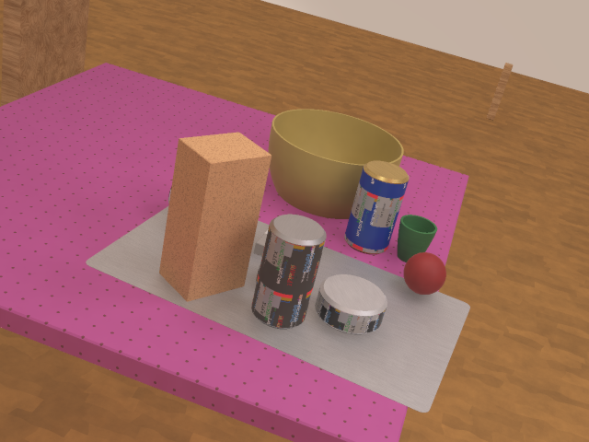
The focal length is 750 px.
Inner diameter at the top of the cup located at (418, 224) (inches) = 1.9
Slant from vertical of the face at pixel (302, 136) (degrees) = 10
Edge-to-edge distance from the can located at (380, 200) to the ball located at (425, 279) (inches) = 2.5
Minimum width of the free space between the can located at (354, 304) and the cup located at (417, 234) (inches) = 5.3
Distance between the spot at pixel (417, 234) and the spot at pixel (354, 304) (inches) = 7.9
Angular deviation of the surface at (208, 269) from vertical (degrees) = 0
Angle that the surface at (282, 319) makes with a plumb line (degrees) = 0
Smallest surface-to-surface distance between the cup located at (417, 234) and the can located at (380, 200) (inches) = 0.2
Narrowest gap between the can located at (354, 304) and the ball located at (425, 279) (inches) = 2.6
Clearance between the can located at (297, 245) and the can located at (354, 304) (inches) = 0.6
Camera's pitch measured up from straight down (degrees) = 62
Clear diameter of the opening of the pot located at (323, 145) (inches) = 8.1
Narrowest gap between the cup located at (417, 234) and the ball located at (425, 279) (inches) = 1.4
